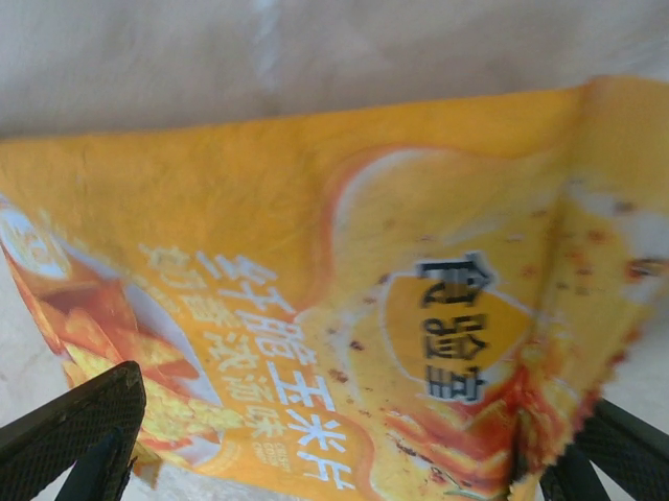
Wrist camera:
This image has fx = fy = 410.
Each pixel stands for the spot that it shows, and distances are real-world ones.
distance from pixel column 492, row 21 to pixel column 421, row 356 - 5.8 cm
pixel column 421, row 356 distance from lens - 7.7 cm
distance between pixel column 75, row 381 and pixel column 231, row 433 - 5.1 cm
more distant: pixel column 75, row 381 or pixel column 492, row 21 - pixel column 75, row 381
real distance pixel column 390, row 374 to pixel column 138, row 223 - 5.9 cm
